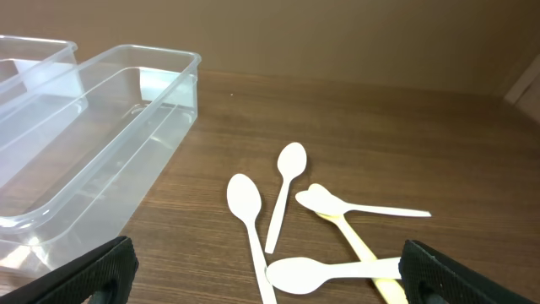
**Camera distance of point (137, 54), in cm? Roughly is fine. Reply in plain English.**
40 cm from the camera.

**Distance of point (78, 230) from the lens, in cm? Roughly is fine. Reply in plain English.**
The depth is 21 cm.

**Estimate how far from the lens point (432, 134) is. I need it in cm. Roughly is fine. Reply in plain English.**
Around 47 cm.

